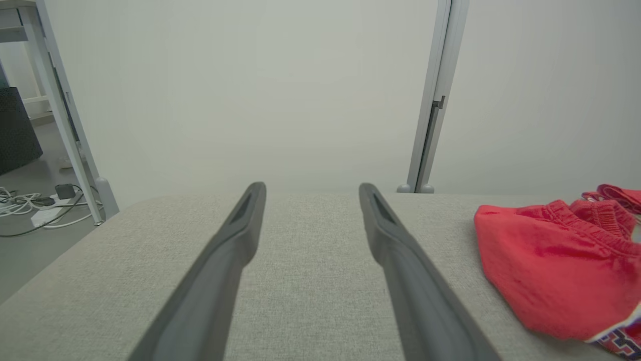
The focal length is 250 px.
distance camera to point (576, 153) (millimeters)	682
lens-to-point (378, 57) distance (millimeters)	600
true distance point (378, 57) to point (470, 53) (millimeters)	228
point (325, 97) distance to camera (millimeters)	644
